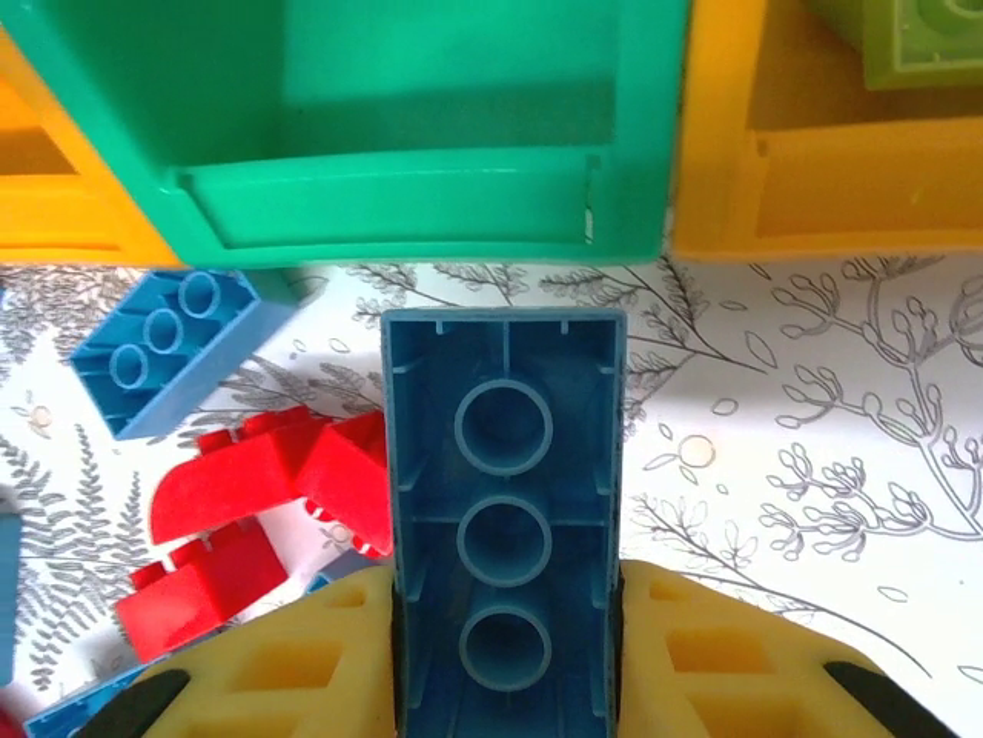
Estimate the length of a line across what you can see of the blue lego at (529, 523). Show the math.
True size ≈ 3.0 cm
Edges: (393, 523), (616, 523)
Size in the image = 616 - 393 = 223 px
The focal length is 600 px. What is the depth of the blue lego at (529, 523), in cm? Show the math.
Depth = focal length * true size / size in the image = 600 * 3.0 / 223 = 8.1 cm
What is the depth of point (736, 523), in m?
0.157
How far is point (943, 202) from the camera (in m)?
0.108
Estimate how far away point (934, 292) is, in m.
0.144
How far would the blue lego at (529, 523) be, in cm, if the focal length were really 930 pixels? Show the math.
Depth = focal length * true size / size in the image = 930 * 3.0 / 223 = 12.5 cm
